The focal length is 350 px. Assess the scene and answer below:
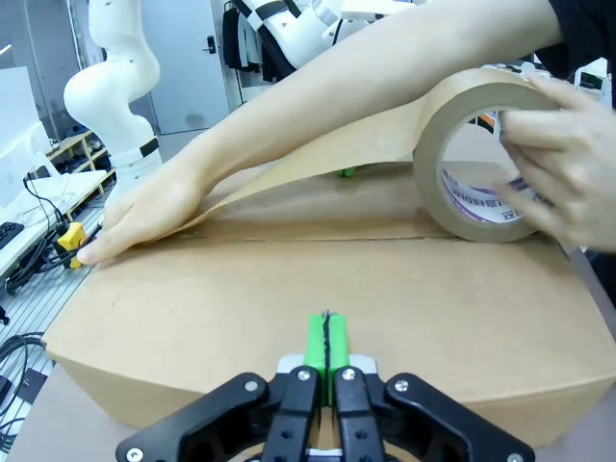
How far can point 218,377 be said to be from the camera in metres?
0.144

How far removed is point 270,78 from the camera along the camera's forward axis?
360.2 centimetres

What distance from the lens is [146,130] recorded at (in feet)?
2.134

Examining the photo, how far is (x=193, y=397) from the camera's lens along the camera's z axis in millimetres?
143

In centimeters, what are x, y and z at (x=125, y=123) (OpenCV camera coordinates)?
(-36.7, -23.4, 59.9)

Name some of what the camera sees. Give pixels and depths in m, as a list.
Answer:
- box [290,289]: 0.188 m

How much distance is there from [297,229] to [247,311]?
9.9 centimetres

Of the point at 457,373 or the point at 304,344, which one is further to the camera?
the point at 304,344

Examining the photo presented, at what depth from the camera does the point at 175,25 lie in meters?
3.075

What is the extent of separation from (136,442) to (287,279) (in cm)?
13.0

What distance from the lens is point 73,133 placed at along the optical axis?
257.6cm

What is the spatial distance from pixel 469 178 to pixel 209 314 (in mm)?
250

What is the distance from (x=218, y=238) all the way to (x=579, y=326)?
0.254 meters

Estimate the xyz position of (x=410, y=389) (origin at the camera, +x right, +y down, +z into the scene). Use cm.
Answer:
(3.1, 4.5, 9.3)

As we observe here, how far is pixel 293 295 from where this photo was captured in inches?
7.23

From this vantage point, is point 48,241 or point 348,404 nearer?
point 348,404

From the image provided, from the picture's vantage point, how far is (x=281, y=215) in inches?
10.96

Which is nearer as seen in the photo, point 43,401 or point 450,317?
point 450,317
